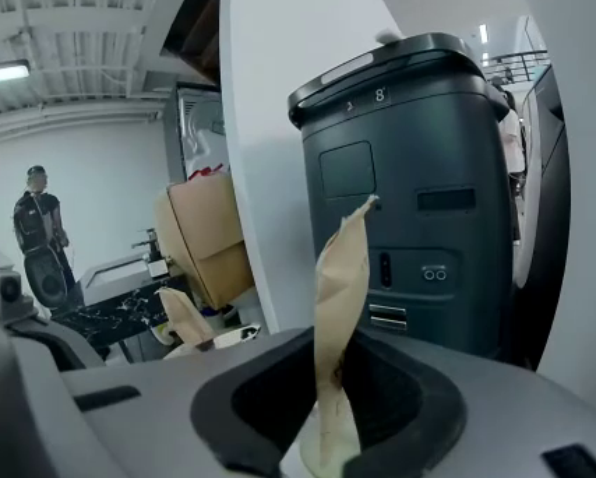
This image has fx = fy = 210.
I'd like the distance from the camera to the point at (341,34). approximately 95.1 centimetres
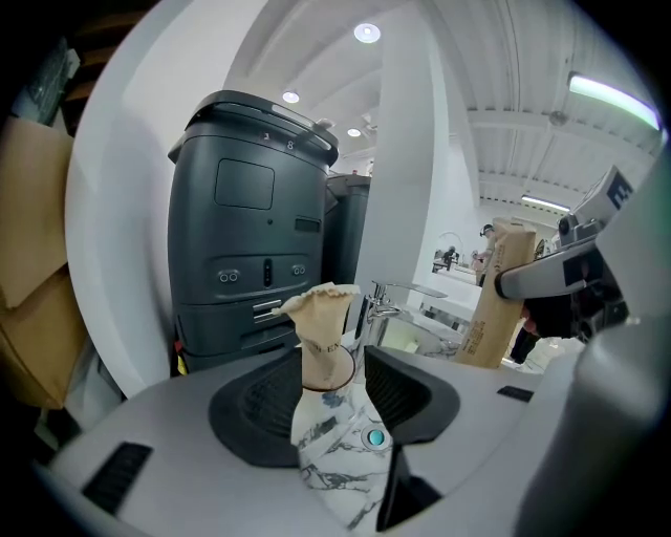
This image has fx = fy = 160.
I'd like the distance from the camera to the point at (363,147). approximately 479.6 centimetres
